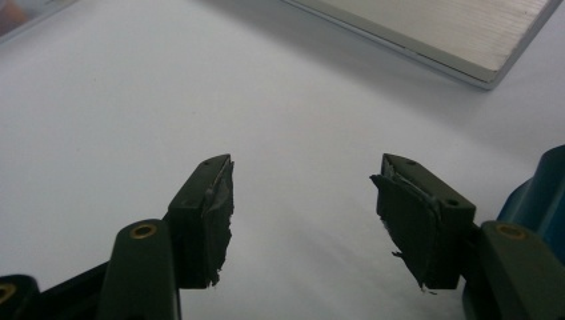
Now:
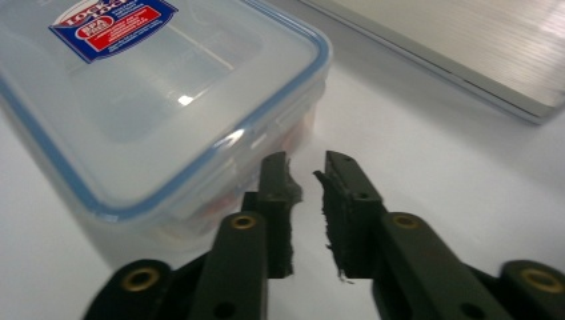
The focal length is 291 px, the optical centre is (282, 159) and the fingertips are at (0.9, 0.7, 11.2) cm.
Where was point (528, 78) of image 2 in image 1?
[476, 46]
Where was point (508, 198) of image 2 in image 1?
[456, 159]
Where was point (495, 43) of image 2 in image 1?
[446, 16]
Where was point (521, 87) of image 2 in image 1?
[469, 55]
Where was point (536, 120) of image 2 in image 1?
[485, 86]
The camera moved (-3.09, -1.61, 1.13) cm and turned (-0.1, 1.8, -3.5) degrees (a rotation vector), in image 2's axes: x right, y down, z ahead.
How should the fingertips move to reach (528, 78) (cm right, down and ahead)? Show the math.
In image 1: (476, 46)
Lens distortion: small
Corrected for the turn = (476, 46) rotated by (0.1, -1.8, 3.5) degrees = (470, 59)
Shift in x = 470 − 528 = -58 px
Pixels from centre = 470 − 282 = 188 px
Depth = (focal length × move right − pixels from centre × move ahead) ÷ shift = (291 × (-3.09) − 188 × 1.13) ÷ (-58) = (-899.19 − 212.44) ÷ (-58) = -1111.63 ÷ (-58) = 19.2 cm
Right of the camera ≈ 16.5 cm
Down from the camera ≈ -5.4 cm
Offset = (right, down, depth) − fingertips = (16.5, -5.4, 19.2) − (0.9, 0.7, 11.2) = (15.6, -6.1, 8.0) cm
Is that point where the fingertips would close? no
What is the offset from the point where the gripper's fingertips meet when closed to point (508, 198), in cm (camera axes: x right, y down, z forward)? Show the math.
In image 1: (456, 159)
Lens distortion: small
Corrected for the turn = (456, 159) rotated by (0.1, -1.8, 3.5) degrees = (444, 169)
Shift in x = 444 − 508 = -64 px
Pixels from centre = 444 − 282 = 162 px
Depth = (focal length × move right − pixels from centre × move ahead) ÷ shift = (291 × (-3.09) − 162 × 1.13) ÷ (-64) = (-899.19 − 183.06) ÷ (-64) = -1082.25 ÷ (-64) = 16.9 cm
Right of the camera ≈ 13.3 cm
Down from the camera ≈ 2.3 cm
Offset = (right, down, depth) − fingertips = (13.3, 2.3, 16.9) − (0.9, 0.7, 11.2) = (12.4, 1.6, 5.7) cm
Is that point where the fingertips would close? no
